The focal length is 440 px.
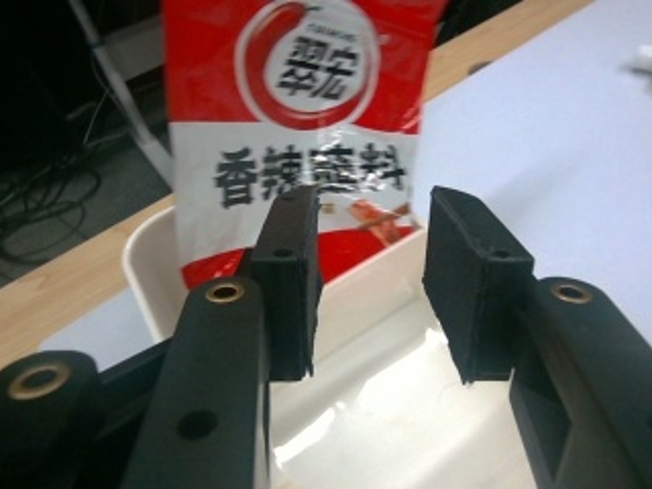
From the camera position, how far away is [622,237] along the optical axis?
0.280m

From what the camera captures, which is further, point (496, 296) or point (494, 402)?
point (494, 402)

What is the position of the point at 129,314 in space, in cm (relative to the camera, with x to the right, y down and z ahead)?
(-13.0, 4.7, 30.0)

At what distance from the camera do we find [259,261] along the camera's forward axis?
0.080 m

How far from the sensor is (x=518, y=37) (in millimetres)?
509

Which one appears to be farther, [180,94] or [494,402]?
[494,402]

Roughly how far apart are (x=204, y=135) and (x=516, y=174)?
24.8 centimetres

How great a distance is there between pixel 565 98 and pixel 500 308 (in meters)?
0.388

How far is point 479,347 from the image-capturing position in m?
0.084

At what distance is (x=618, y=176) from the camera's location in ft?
1.041

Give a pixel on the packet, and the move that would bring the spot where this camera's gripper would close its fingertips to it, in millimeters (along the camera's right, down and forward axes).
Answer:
(296, 123), offset (-24, -54, 109)

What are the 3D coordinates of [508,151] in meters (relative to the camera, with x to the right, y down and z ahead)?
(0.149, -0.076, 0.354)

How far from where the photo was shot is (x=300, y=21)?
7.56 inches

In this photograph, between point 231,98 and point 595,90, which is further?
point 595,90

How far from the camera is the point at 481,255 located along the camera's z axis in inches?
3.11

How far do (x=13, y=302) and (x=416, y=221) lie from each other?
31.0 centimetres

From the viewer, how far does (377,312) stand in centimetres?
25.0

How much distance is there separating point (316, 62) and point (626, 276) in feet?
0.729
